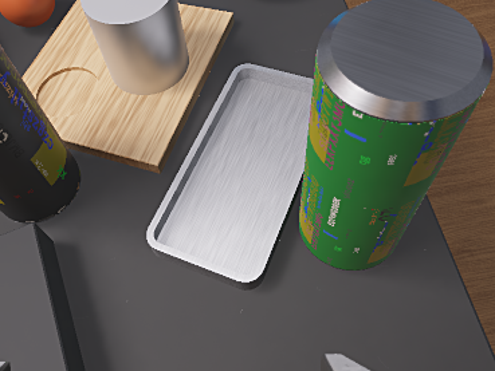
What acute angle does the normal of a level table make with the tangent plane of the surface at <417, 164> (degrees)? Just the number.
0
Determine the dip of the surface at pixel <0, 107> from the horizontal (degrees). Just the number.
90
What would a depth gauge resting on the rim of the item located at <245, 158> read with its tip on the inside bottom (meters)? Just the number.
0.010
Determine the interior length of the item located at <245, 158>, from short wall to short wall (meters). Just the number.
0.131
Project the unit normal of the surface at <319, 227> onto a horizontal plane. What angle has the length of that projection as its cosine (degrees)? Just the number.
0
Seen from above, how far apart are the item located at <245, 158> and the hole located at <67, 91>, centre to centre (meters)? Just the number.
0.135
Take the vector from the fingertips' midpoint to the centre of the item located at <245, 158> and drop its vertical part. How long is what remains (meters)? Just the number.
0.138
